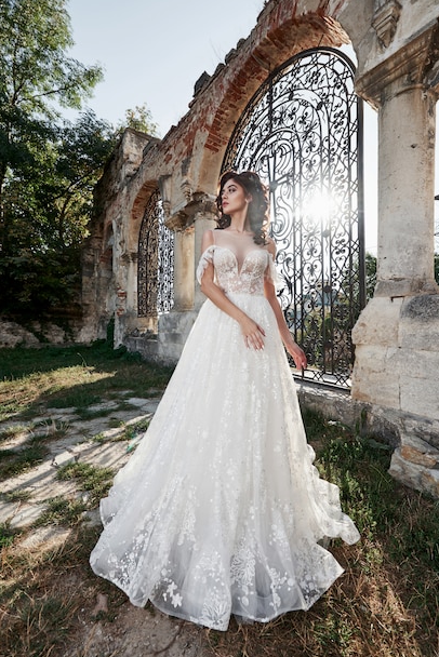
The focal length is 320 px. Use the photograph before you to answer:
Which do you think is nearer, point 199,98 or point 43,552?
point 43,552

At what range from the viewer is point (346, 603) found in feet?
4.48

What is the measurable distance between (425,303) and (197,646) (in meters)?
2.34

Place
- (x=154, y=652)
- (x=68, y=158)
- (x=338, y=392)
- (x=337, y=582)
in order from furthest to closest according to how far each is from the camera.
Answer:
(x=68, y=158), (x=338, y=392), (x=337, y=582), (x=154, y=652)

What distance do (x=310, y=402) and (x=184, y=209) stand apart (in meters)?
4.22

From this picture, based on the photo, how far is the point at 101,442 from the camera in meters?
3.11

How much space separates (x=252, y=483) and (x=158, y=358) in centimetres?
576

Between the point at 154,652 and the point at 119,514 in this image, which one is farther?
the point at 119,514

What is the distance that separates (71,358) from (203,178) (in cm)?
618

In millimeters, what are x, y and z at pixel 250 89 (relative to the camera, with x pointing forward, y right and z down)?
(4951, 476, -3702)

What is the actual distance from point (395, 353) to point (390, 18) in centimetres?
257

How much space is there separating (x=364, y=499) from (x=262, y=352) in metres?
1.23

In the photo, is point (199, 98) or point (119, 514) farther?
point (199, 98)

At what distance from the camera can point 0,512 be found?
6.65ft

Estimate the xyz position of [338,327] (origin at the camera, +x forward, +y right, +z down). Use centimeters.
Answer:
(363, 135, -1)

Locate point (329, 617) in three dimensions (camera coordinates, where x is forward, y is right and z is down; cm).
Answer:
(130, 44, 117)

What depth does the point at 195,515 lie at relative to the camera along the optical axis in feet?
4.75

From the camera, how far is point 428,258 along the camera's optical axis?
248cm

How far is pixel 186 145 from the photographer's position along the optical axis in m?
5.96

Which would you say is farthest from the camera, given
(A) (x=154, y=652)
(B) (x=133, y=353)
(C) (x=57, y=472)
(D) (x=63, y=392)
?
(B) (x=133, y=353)

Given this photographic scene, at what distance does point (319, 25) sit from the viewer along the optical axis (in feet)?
12.3

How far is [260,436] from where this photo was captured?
153cm

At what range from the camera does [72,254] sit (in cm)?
1268
